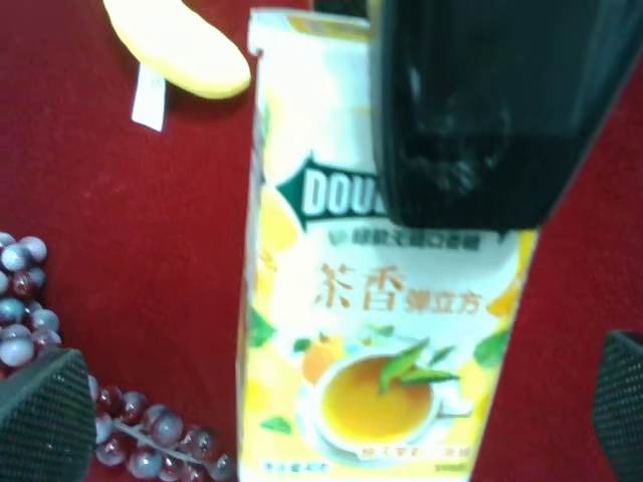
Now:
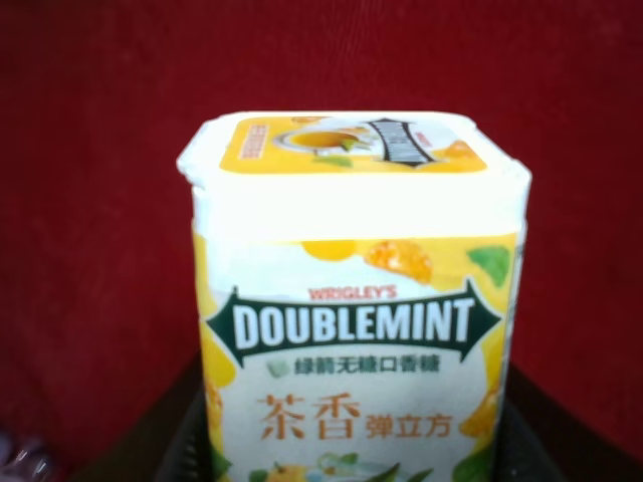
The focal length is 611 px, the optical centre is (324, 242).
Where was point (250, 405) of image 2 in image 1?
moved
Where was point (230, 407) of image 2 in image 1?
moved
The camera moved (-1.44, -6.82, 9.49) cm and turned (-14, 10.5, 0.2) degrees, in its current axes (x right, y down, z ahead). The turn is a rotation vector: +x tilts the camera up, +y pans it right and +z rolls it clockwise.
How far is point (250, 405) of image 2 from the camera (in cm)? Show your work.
In image 1: it moved, so can't triangulate
Depth: about 7.7 cm
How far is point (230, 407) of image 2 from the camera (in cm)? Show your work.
In image 1: it moved, so can't triangulate
Depth: about 7.8 cm
